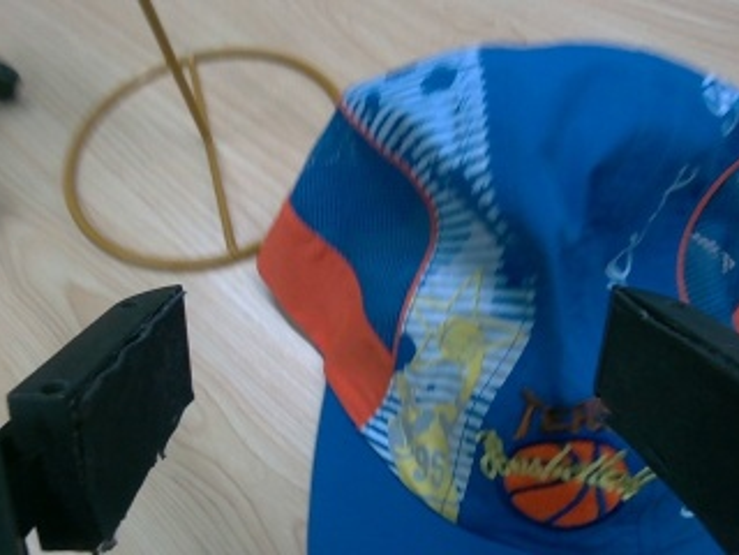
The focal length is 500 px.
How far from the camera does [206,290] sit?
230 mm

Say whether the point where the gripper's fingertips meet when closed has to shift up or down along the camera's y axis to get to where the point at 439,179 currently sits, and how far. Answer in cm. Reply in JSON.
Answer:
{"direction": "up", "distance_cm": 3.4}

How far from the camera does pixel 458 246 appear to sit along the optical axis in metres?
0.148

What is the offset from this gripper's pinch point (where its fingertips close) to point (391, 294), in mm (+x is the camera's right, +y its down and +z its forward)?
(3, -1, 55)

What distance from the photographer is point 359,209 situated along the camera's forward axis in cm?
17.8

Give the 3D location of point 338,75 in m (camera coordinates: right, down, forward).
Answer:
(-0.019, -0.121, 0.298)

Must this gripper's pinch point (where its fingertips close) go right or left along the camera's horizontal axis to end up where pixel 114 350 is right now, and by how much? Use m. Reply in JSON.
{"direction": "left", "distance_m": 0.041}

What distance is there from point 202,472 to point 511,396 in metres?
0.126

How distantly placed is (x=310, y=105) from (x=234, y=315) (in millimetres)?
135

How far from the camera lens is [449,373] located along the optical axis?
147mm

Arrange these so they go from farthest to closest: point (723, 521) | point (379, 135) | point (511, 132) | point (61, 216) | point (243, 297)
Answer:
1. point (61, 216)
2. point (243, 297)
3. point (379, 135)
4. point (511, 132)
5. point (723, 521)

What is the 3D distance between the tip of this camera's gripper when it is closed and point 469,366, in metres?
0.042

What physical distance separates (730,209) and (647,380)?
10.8 cm

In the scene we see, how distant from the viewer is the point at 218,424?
0.199 metres

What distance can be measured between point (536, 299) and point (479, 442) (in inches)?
1.68

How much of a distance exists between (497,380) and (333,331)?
0.080m

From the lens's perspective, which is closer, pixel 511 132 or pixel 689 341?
pixel 689 341

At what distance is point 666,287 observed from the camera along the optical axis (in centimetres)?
15.7

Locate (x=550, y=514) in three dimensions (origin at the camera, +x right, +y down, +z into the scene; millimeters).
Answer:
(48, 63, 134)

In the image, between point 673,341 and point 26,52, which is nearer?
point 673,341

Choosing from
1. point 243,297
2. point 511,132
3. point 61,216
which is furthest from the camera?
point 61,216

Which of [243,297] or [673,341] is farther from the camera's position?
[243,297]

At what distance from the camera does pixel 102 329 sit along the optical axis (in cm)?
7.5

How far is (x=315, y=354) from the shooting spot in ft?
0.699

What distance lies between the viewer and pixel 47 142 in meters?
0.283

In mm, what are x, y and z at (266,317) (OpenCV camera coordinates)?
(-46, 18, 222)

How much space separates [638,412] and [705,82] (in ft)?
0.345
